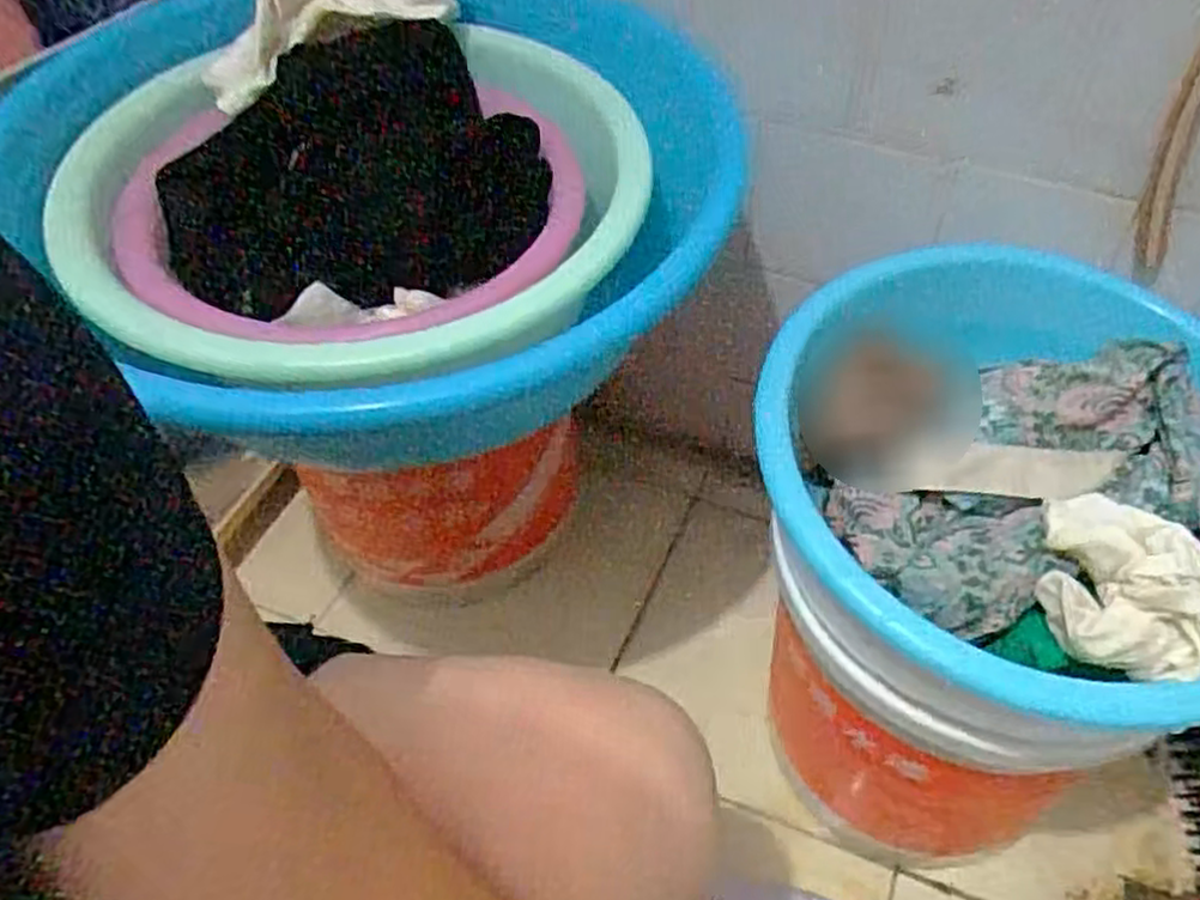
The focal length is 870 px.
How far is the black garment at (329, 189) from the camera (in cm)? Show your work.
Edge pixels: (155, 177), (553, 174)
True span ≈ 26.5 cm
Span in pixels = √((553 − 155)² + (177 − 174)²) = 398 px
Distance from the camera = focal length × true span / span in pixels = 870 × 26.5 / 398 = 57.9 cm
